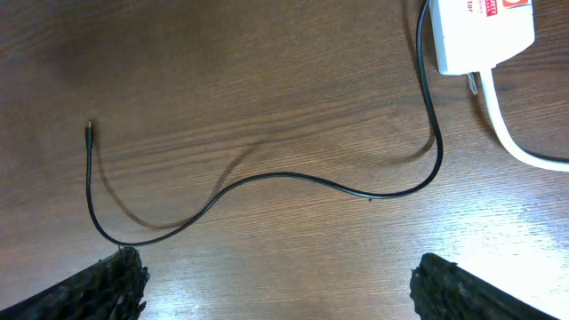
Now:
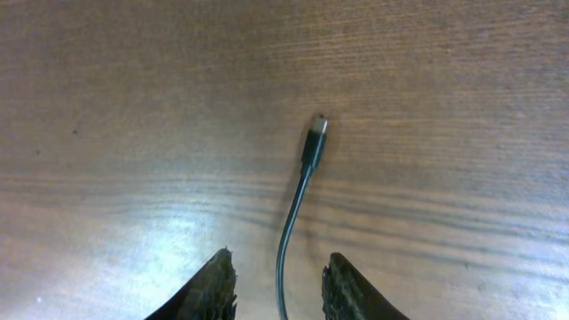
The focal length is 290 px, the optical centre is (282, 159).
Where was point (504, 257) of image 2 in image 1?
[173, 160]
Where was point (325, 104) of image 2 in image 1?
[90, 115]
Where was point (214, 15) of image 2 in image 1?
[32, 84]
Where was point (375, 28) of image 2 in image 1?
[98, 78]
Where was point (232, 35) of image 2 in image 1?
[43, 92]
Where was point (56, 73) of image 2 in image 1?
out of view
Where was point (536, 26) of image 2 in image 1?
[146, 68]
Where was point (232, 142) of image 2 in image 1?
[57, 144]
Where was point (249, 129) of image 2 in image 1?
[63, 135]
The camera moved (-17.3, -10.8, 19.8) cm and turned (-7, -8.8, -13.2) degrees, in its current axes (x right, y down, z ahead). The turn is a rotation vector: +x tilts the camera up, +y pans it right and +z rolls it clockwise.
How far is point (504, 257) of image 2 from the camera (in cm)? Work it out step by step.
Match in image 1: (173, 160)
Lens distortion: small
With the camera's turn undone = (173, 160) rotated by (7, 8.8, 13.2) degrees = (227, 106)
Parallax in x = 227 - 504 = -277 px
Pixels from centre = 227 - 282 = -55 px
Depth = (focal length * move right - pixels from centre * move ahead) / parallax = (290 * (-17.3) - (-55) * 19.8) / (-277) = (-5017 - (-1089)) / (-277) = -3928 / (-277) = 14.2 cm
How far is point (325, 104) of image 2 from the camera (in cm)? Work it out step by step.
Match in image 1: (90, 115)
Lens distortion: small
With the camera's turn undone = (90, 115) rotated by (7, 8.8, 13.2) degrees = (161, 47)
Parallax in x = 161 - 325 = -164 px
Pixels from centre = 161 - 282 = -121 px
Depth = (focal length * move right - pixels from centre * move ahead) / parallax = (290 * (-17.3) - (-121) * 19.8) / (-164) = (-5017 - (-2395.8)) / (-164) = -2621.2 / (-164) = 16.0 cm
